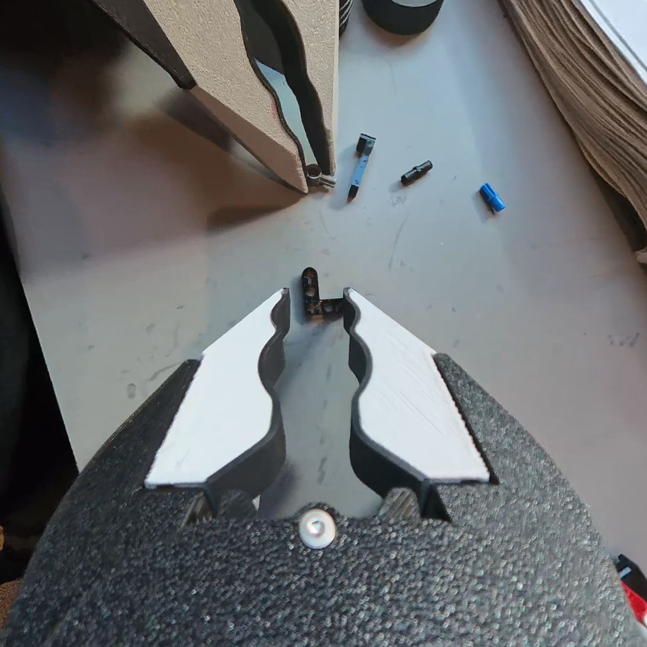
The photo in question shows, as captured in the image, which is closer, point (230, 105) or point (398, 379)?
point (398, 379)

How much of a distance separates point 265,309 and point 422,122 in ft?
0.44

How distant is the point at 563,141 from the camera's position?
0.568 feet

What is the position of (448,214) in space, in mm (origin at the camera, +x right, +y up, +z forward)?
(65, 57, 166)

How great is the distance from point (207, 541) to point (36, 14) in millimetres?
241

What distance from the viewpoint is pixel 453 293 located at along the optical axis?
6.45 inches

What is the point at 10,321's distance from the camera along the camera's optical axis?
13.9cm

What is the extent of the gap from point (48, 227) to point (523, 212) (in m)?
0.24

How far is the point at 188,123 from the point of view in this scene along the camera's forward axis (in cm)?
15.6

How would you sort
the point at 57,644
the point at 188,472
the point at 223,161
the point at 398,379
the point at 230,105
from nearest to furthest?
the point at 57,644
the point at 188,472
the point at 398,379
the point at 230,105
the point at 223,161

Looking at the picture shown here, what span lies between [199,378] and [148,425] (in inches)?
0.68

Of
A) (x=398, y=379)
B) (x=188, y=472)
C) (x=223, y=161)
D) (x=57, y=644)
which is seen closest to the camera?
(x=57, y=644)

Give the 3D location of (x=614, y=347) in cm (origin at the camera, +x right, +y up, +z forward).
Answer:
(15.3, -1.3, 16.9)

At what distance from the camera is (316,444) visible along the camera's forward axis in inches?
6.07

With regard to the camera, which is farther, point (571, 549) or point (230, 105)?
point (230, 105)

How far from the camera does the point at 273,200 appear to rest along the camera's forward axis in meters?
0.16

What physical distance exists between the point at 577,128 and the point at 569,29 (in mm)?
44

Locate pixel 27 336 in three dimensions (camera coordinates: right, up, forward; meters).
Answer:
(-0.139, -0.006, 0.147)

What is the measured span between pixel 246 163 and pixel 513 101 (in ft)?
0.48

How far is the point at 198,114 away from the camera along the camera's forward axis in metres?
0.16

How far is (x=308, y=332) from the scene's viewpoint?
0.16 metres

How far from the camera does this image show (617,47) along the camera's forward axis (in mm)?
140

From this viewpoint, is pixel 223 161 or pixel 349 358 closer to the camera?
pixel 349 358
